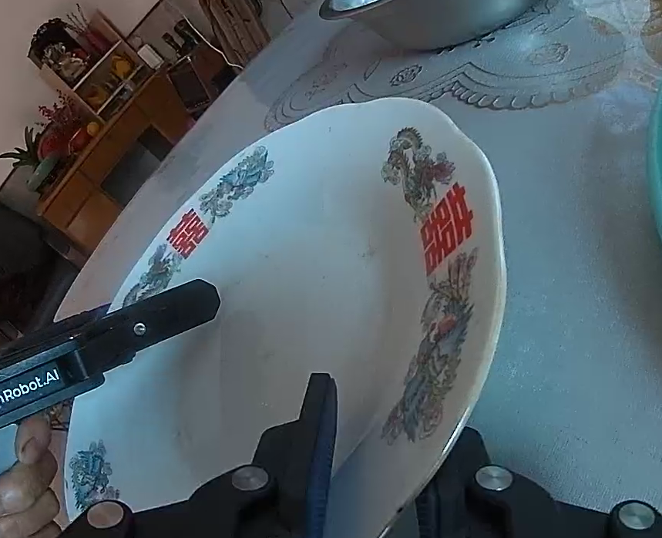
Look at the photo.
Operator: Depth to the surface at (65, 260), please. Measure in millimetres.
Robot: The camera is separated from the surface at (65, 260) by 2457 millimetres.
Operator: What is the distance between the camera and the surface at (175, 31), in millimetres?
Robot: Along the camera's viewing axis, the surface at (175, 31) is 2231 millimetres out.
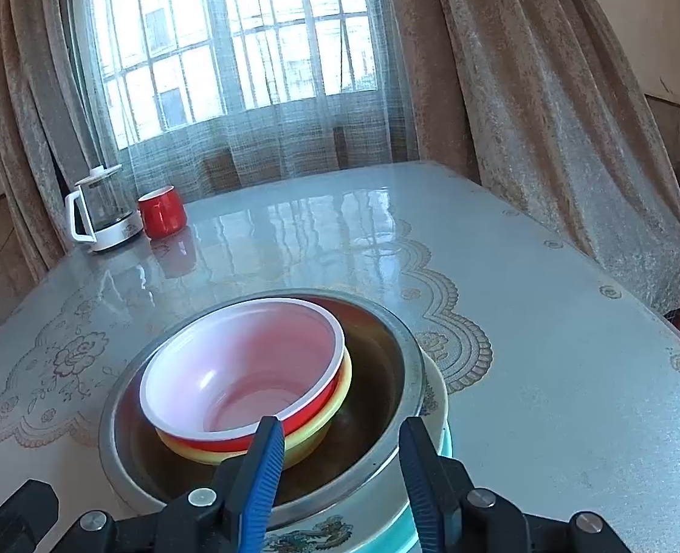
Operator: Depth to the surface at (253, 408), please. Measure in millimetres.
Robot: The camera is separated from the surface at (253, 408) by 226 millimetres.
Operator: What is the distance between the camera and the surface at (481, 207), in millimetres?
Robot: Along the camera's viewing axis, the surface at (481, 207) is 569 millimetres out.
